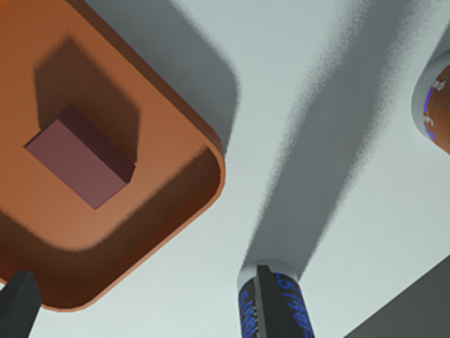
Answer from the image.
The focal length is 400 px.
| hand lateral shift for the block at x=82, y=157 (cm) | 5.1 to the left |
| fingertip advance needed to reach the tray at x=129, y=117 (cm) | 13.2 |
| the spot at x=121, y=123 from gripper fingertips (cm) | 13.7 |
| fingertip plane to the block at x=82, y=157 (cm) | 10.6 |
